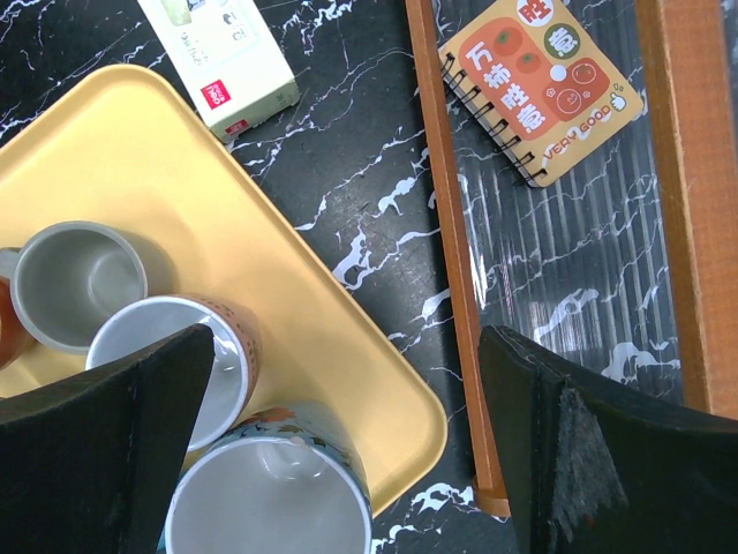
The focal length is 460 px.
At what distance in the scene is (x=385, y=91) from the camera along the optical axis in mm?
279

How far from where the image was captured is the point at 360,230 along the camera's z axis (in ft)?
0.924

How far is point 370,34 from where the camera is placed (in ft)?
0.911

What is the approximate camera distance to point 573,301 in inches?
11.38

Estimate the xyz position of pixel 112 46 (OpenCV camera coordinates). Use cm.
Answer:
(-15.5, -14.1, 27.0)

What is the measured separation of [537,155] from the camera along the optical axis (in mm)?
267

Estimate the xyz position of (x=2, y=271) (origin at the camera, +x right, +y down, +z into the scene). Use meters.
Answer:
(-0.185, -0.005, 0.226)

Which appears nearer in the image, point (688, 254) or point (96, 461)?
point (96, 461)

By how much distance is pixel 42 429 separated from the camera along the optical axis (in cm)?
6.8

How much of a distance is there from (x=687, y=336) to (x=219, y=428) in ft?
0.579

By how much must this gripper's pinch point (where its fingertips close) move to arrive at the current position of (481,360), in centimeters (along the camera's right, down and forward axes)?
(4.4, 0.9, -0.2)

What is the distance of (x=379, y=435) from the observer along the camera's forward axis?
0.284 meters

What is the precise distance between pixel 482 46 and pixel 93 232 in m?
0.238

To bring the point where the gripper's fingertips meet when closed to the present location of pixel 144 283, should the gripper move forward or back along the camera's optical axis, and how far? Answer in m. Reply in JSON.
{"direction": "forward", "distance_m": 0.074}

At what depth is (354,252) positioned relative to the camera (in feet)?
0.925

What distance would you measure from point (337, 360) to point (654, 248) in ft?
0.707

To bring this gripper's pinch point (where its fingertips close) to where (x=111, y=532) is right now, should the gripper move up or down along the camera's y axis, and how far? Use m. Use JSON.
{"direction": "down", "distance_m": 0.032}

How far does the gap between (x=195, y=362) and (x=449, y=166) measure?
0.596 ft

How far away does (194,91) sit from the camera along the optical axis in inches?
9.46

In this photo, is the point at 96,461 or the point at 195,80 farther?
the point at 195,80

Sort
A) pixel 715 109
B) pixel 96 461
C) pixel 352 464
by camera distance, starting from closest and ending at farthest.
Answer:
pixel 96 461 → pixel 715 109 → pixel 352 464

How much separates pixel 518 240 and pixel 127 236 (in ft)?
0.738

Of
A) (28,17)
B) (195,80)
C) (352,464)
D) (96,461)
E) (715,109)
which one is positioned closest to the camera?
(96,461)

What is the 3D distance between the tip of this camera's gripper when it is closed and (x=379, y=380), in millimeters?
142

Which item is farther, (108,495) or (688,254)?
(688,254)

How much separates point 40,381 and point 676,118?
1.112ft

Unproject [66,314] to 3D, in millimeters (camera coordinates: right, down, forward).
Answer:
(-162, 18, 239)
